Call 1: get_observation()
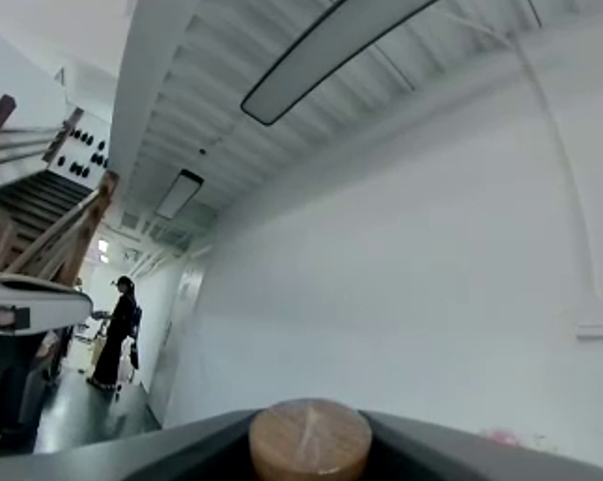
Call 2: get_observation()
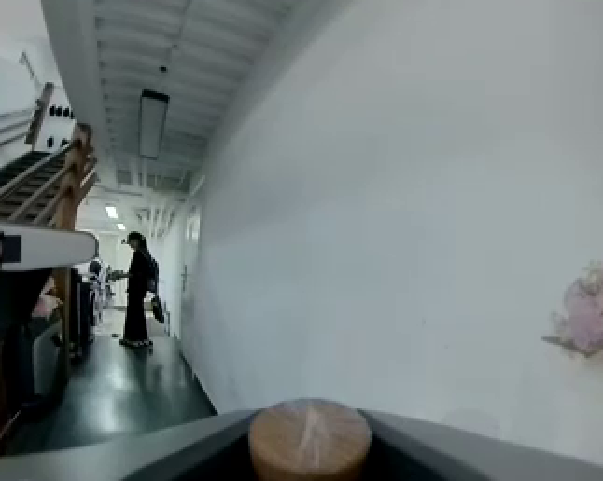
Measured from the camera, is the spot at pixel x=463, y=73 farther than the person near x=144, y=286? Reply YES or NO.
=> NO
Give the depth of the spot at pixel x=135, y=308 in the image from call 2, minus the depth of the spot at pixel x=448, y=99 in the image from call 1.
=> 2.47 metres
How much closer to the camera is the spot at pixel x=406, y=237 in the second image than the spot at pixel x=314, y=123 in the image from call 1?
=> 1.27 metres
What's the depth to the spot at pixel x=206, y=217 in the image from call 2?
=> approximately 2.67 metres
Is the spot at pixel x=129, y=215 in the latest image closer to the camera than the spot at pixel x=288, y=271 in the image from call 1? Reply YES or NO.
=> NO
